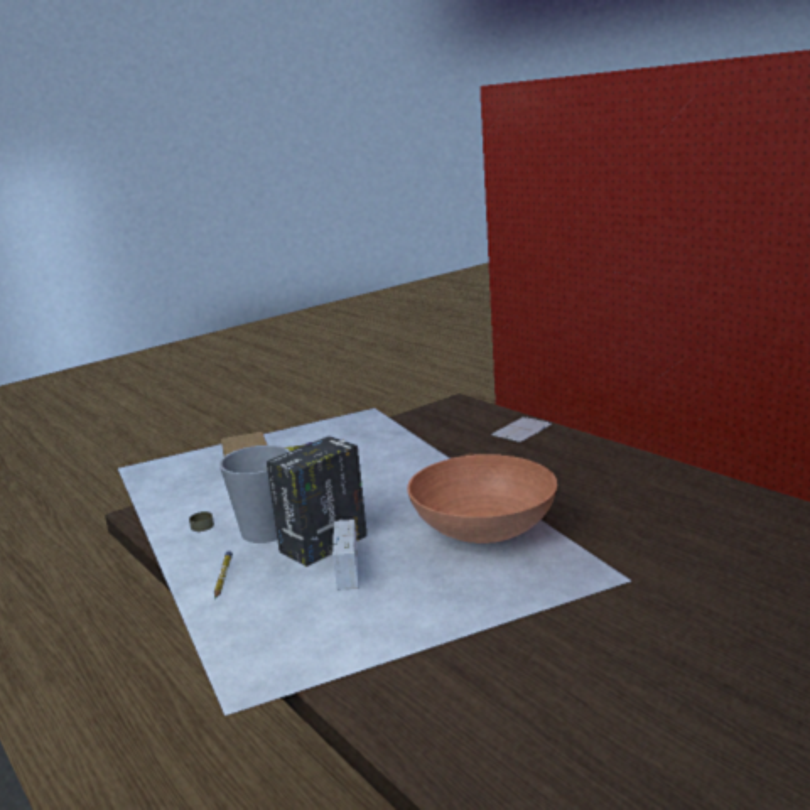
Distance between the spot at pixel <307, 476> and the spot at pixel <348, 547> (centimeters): 9.4
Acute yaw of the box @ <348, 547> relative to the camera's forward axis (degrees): 1
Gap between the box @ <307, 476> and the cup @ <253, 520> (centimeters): 1.5
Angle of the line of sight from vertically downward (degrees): 70
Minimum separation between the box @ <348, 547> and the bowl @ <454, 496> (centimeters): 7.2
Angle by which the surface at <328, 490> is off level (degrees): 90
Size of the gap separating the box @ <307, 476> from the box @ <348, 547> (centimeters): 0.7
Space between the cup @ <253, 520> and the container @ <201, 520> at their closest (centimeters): 4.3
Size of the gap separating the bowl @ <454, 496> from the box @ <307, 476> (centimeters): 5.4
